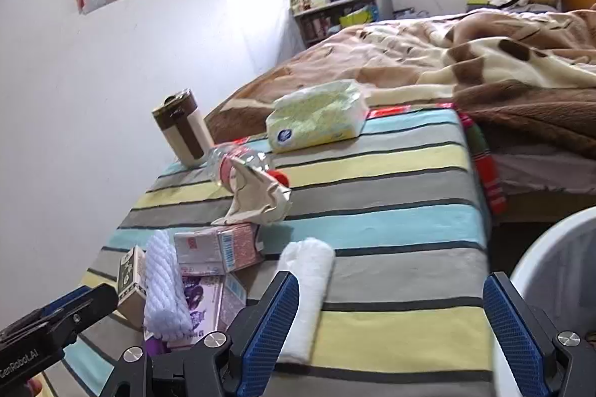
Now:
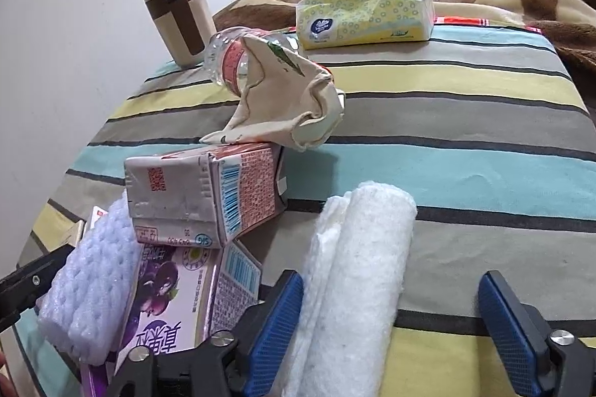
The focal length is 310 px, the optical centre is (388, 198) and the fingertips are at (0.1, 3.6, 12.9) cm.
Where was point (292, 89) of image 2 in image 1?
[261, 190]
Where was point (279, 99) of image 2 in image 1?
[255, 196]
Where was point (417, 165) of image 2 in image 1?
[337, 226]
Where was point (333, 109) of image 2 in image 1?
[281, 202]
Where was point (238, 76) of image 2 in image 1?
[230, 181]
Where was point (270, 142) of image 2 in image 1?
[250, 222]
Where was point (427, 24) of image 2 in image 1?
[355, 125]
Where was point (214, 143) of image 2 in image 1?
[220, 224]
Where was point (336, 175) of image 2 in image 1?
[292, 238]
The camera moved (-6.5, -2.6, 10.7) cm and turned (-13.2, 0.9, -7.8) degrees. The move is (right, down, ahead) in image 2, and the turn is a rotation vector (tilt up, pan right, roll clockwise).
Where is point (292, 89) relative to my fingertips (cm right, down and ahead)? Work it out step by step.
Match in image 1: (261, 190)
Lens distortion: too large to triangulate
Depth by eye ≈ 15.1 cm
Right of the camera ≈ -5.0 cm
Down from the camera ≈ -5.8 cm
From the fingertips = (right, down, depth) - fingertips = (-5.0, -5.8, 15.1) - (0.1, 3.6, 12.9) = (-5.1, -9.4, 2.2) cm
If I closed now, would that point be between the fingertips? no
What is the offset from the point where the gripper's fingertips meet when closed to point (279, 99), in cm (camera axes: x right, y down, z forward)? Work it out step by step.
Match in image 1: (255, 196)
Lens distortion: too large to triangulate
Depth by eye ≈ 16.3 cm
Right of the camera ≈ -6.2 cm
Down from the camera ≈ -5.7 cm
From the fingertips = (right, down, depth) - fingertips = (-6.2, -5.7, 16.3) - (0.1, 3.6, 12.9) = (-6.3, -9.3, 3.4) cm
If I closed now, would that point be between the fingertips? no
